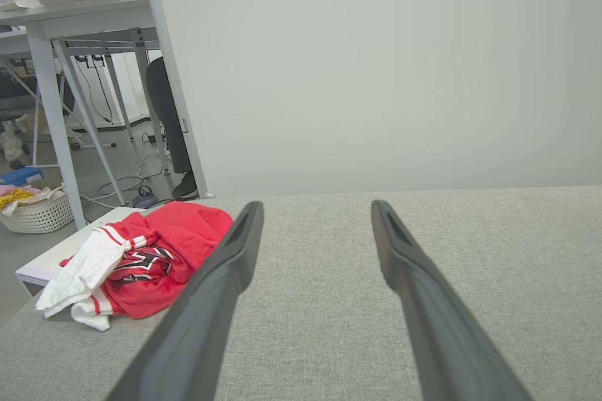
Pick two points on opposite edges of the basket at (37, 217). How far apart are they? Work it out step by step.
Physical size ~ 13.6 cm
Endpoints: (31, 202), (44, 233)
Size in pixels = sqrt((44 - 31)**2 + (233 - 202)**2) = 34 px
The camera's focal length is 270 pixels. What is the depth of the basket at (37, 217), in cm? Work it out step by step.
Distance from the camera = focal length * physical size / size in pixels = 270 * 13.6 / 34 = 108.0 cm
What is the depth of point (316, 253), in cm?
32.9
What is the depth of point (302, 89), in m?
0.630
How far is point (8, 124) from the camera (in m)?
1.830
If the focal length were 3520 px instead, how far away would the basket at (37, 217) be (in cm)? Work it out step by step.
Distance from the camera = focal length * physical size / size in pixels = 3520 * 13.6 / 34 = 1408.0 cm
